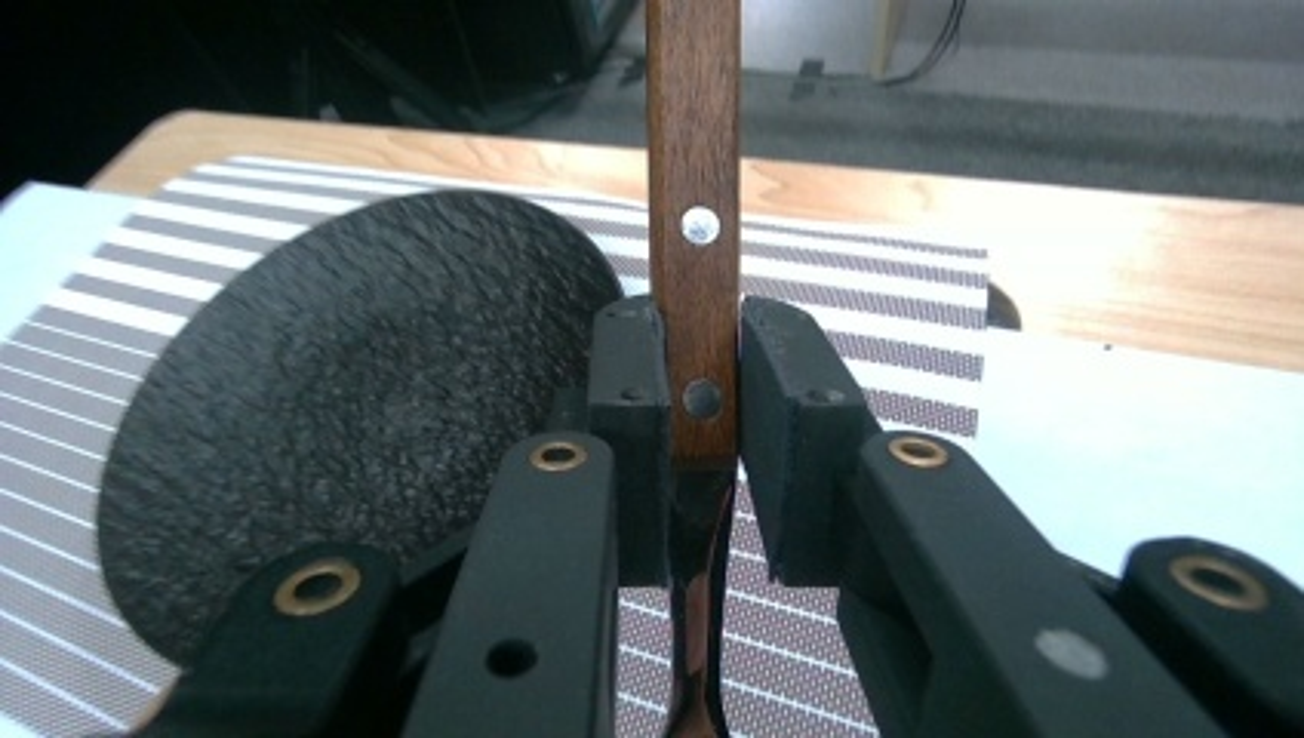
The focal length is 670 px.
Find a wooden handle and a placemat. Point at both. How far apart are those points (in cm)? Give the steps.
Wooden handle: at (693, 32), depth ≈ 9.7 cm
Placemat: at (890, 287), depth ≈ 26.5 cm
Difference across the image ≈ 9.0 cm
Depth difference = 26.5 - 9.7 = 16.8 cm
Straight-line distance = sqrt(difference across the image^2 + depth difference^2) = sqrt(9.0^2 + 16.8^2) = 19.1 cm
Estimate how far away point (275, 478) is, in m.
0.254
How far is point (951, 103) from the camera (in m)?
1.382
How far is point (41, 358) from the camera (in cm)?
32.7
